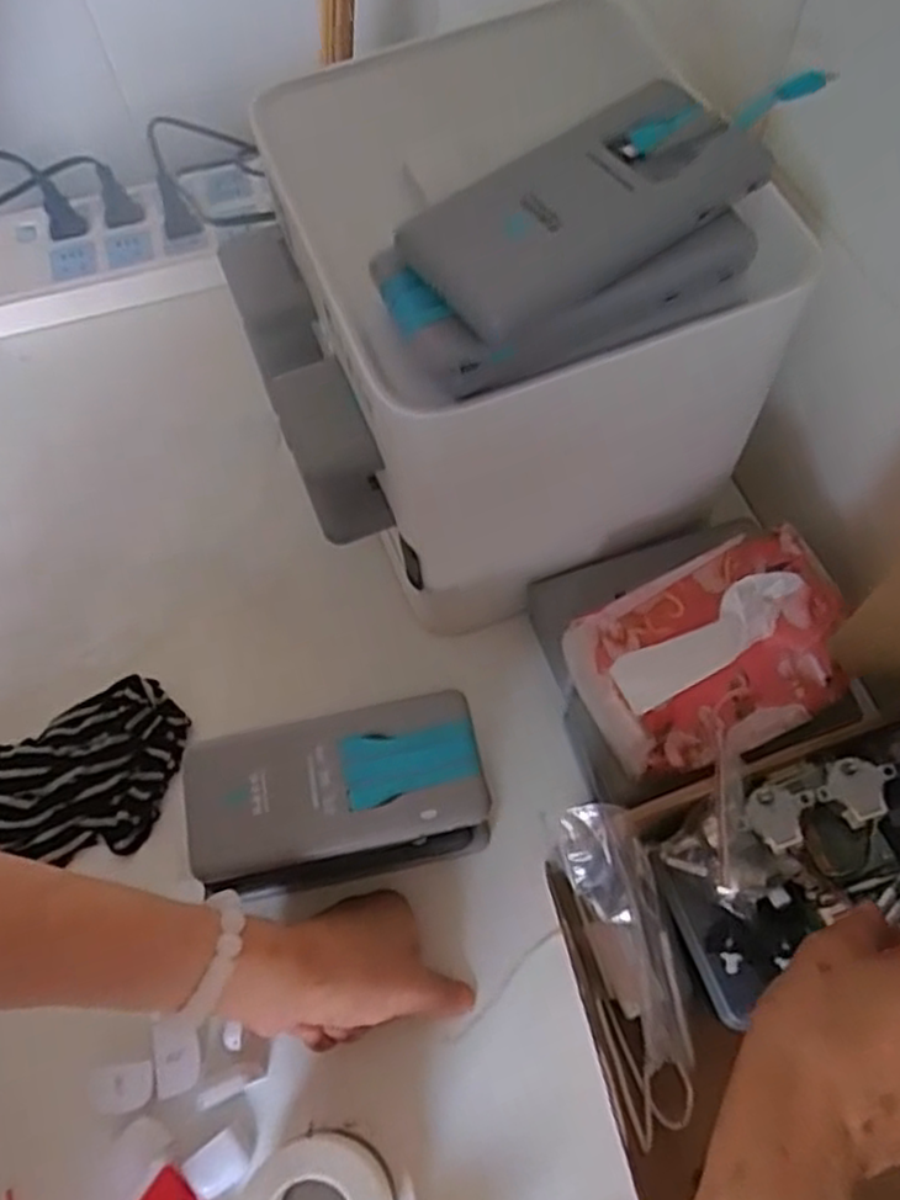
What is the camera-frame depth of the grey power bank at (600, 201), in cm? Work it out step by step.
Edge pixels: (447, 301), (752, 131)
Real size across the line of sight ≈ 13.6 cm
Apparent size = √((752 - 447)² + (301 - 131)²) = 349 px
Focal length ≈ 870 px
Depth = focal length × real size / apparent size = 870 × 13.6 / 349 = 33.9 cm
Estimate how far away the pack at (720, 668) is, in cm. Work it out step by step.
Edge pixels: (595, 723), (838, 591)
Real size across the line of sight ≈ 13.8 cm
Apparent size = √((838 - 595)² + (723 - 591)²) = 277 px
Depth = focal length × real size / apparent size = 870 × 13.8 / 277 = 43.3 cm
